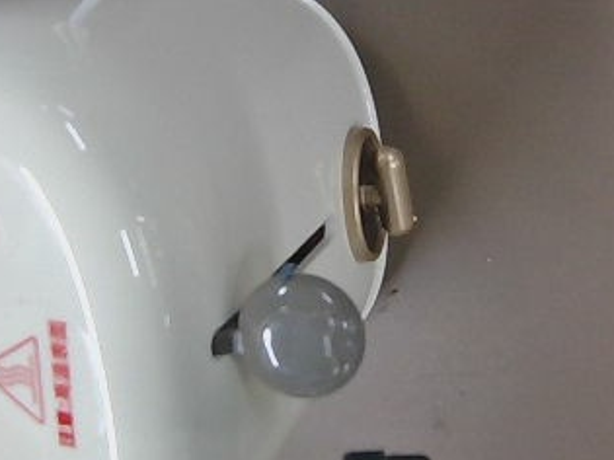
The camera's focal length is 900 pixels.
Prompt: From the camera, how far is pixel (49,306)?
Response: Looks like 6.4 inches.

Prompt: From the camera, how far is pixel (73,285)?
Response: Looks like 6.3 inches.

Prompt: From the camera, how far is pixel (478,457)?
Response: Looks like 12.9 inches.

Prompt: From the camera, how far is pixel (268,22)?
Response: Looks like 9.8 inches.

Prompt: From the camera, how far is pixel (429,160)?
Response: Looks like 11.7 inches.

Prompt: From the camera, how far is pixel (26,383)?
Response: Looks like 6.6 inches.

